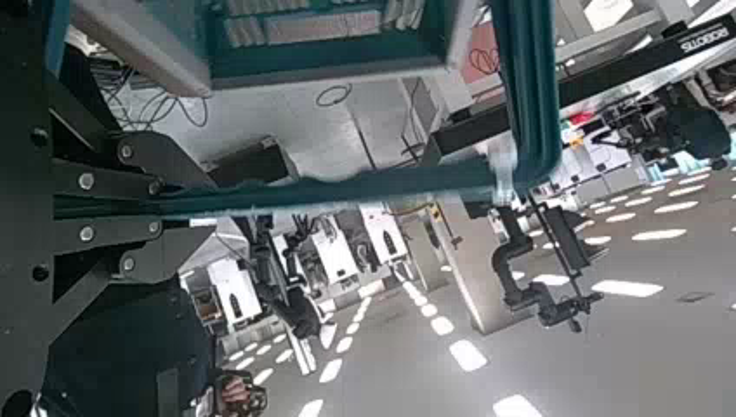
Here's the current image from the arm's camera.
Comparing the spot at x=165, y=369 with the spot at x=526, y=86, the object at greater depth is the spot at x=165, y=369.
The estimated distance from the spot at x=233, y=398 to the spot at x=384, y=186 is 1117 millimeters.
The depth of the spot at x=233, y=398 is 1027 millimeters.
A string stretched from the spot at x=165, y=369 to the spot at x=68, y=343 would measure 207 millimeters.
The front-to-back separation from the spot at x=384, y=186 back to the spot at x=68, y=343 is 699 millimeters.
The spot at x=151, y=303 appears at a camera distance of 885 millimeters.
